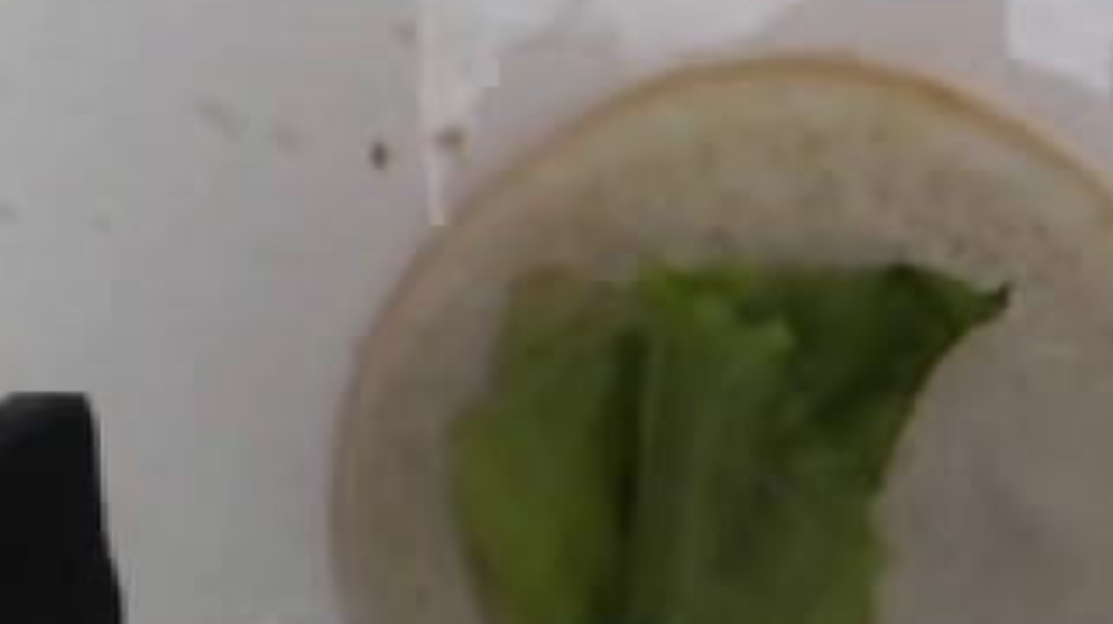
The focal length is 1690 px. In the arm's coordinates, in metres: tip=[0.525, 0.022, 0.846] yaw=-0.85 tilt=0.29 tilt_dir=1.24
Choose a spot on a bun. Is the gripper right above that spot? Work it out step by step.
Bun: pixel (1076, 497)
Spot straight below the gripper: (746, 401)
Gap right in the picture ≈ 0.030 m
Gap up in the picture ≈ -0.017 m
Picture right, in the arm's axes = (cos(yaw), sin(yaw)) = (cos(-0.85), sin(-0.85)) = (0.660, -0.751)
Picture up, in the arm's axes = (-sin(yaw), cos(yaw)) = (0.751, 0.660)
Move = gap right · picture right + gap up · picture up = 0.030 · (0.660, -0.751) + (-0.017) · (0.751, 0.660) = (0.007, -0.034) m
Target = tip + move = (0.525, 0.022) + (0.007, -0.034) = (0.532, -0.012) m
Length of the move = √(0.007² + (-0.034)²) = 0.035 m
Lined up (within 0.02 m)? 0.035 ≥ 0.02, so no
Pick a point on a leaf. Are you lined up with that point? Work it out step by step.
Leaf: pixel (688, 577)
Spot straight below the gripper: (746, 401)
Gap right in the picture ≈ -0.005 m
Gap up in the picture ≈ -0.018 m
Picture right, in the arm's axes = (cos(yaw), sin(yaw)) = (cos(-0.85), sin(-0.85)) = (0.660, -0.751)
Picture up, in the arm's axes = (-sin(yaw), cos(yaw)) = (0.751, 0.660)
Move = gap right · picture right + gap up · picture up = -0.005 · (0.660, -0.751) + (-0.018) · (0.751, 0.660) = (-0.017, -0.008) m
Target = tip + move = (0.525, 0.022) + (-0.017, -0.008) = (0.508, 0.014) m
Length of the move = √((-0.017)² + (-0.008)²) = 0.019 m
Lined up (within 0.02 m)? 0.019 < 0.02, so yes
